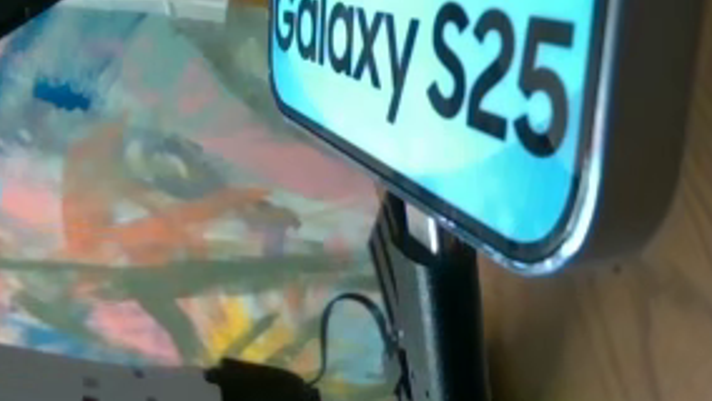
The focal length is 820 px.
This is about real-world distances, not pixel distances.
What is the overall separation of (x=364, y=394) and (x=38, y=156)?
67.2 cm

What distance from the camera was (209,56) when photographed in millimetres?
985

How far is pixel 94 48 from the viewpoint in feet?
3.117

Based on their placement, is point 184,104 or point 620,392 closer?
point 620,392

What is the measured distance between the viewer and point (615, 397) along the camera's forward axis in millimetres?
357

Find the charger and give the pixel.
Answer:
[432, 302]

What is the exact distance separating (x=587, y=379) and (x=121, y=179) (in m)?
0.837

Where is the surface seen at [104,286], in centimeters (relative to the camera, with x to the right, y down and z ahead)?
(-36.6, 12.7, 124.2)

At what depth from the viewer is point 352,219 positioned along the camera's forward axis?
1215mm

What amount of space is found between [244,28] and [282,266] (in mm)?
424

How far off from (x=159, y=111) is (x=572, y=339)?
29.35 inches

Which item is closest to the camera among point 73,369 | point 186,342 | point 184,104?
point 73,369

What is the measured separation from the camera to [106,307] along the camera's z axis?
4.180 ft

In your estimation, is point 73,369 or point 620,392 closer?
point 620,392

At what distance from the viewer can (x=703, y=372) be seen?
30.3 centimetres

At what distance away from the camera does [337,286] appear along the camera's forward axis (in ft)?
4.303

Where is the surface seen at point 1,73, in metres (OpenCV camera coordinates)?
(-0.398, -0.144, 0.960)

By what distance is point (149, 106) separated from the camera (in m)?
1.021
